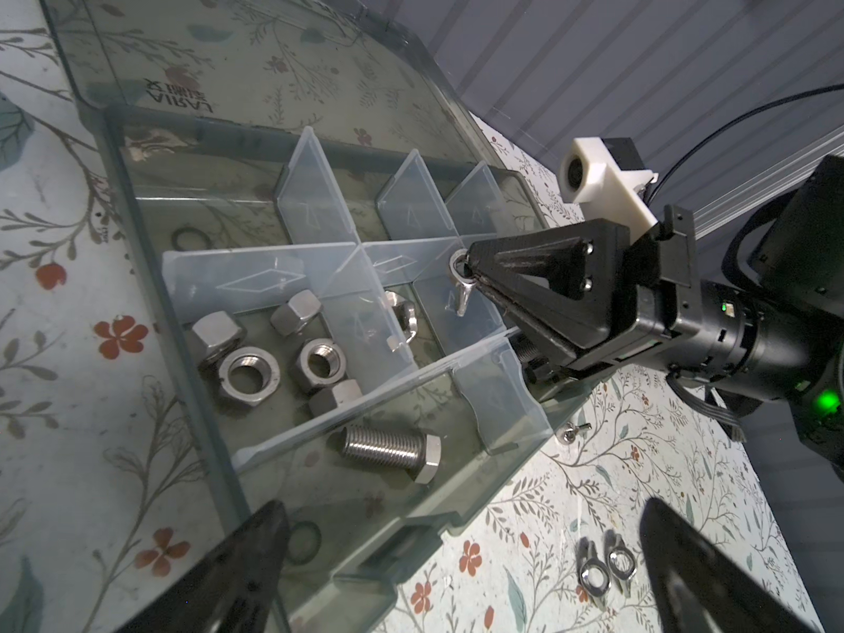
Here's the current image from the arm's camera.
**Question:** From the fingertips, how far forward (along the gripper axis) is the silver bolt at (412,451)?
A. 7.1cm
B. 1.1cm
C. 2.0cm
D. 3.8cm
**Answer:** A.

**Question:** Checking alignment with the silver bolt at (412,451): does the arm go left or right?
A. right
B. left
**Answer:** B.

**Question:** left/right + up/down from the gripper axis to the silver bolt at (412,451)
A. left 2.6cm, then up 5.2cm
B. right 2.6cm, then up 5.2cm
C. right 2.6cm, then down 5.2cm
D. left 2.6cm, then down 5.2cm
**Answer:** D.

